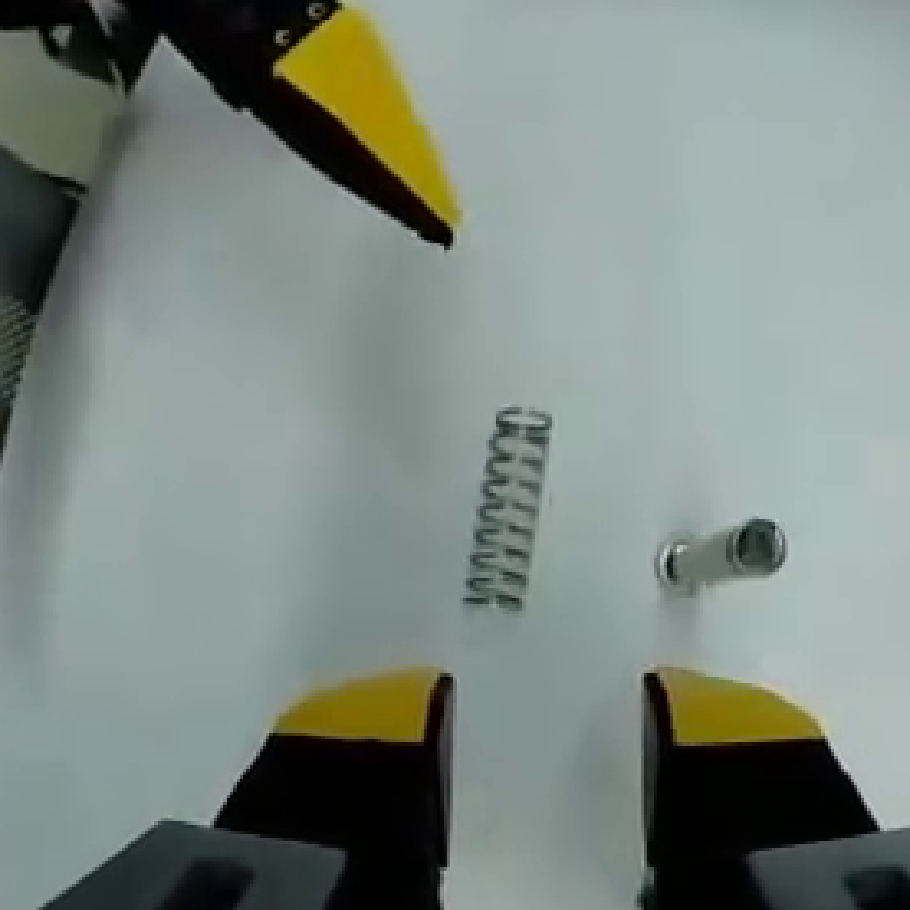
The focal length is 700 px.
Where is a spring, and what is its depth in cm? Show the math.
Location: (504, 510)
Opposite edges: (493, 606), (524, 408)
Apparent size = sqrt((524 - 493)^2 + (606 - 408)^2) = 200 px
Physical size ≈ 5.4 cm
Distance from the camera = focal length * physical size / apparent size = 700 * 5.4 / 200 = 18.9 cm
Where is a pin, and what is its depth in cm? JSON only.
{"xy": [724, 553], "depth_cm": 12.7}
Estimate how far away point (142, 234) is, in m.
0.207
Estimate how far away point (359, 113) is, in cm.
12.5
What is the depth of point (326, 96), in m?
0.122
